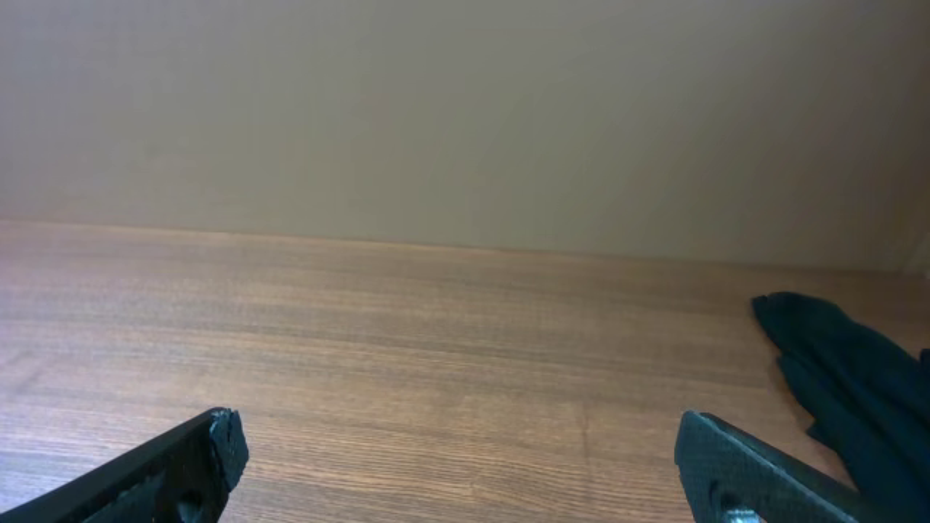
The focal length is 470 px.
lateral move to align with the black garment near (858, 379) (mm; positive means right): +321
the black garment depth (from camera) (mm): 379
